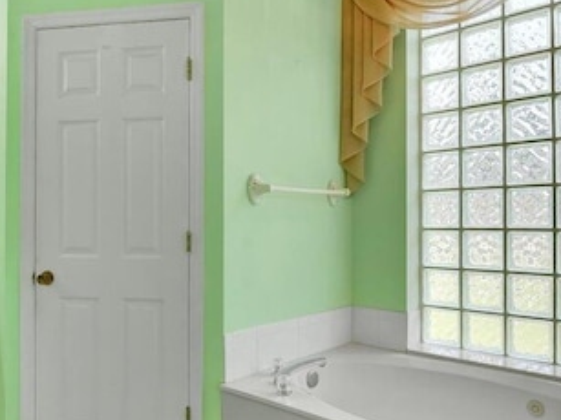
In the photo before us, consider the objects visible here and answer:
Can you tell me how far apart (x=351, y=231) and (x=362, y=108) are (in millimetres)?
621

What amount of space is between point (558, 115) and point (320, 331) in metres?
1.35

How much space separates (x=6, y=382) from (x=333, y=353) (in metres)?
1.48

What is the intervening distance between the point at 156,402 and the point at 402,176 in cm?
152

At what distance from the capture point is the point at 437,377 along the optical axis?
2.20 meters

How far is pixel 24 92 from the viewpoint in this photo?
81.2 inches

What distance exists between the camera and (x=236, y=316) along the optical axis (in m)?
2.01

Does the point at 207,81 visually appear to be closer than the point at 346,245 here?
Yes

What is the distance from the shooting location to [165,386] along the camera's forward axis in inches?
79.0

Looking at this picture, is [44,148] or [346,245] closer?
[44,148]

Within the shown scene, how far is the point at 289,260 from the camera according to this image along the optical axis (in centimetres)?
228

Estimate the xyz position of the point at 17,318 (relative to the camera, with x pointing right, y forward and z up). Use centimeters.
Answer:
(-115, 206, -47)

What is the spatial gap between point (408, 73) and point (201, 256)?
1.34 metres

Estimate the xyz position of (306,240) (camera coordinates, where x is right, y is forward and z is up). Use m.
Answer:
(0.11, 2.37, -0.14)

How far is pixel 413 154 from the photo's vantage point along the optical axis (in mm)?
2511

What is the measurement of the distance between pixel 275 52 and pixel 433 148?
899 mm

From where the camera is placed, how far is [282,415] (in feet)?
5.45

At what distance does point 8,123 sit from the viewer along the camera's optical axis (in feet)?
6.76

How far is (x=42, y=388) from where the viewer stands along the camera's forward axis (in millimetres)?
2046

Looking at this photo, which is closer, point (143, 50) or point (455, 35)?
point (143, 50)

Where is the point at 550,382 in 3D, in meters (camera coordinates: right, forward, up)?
(0.98, 1.97, -0.64)
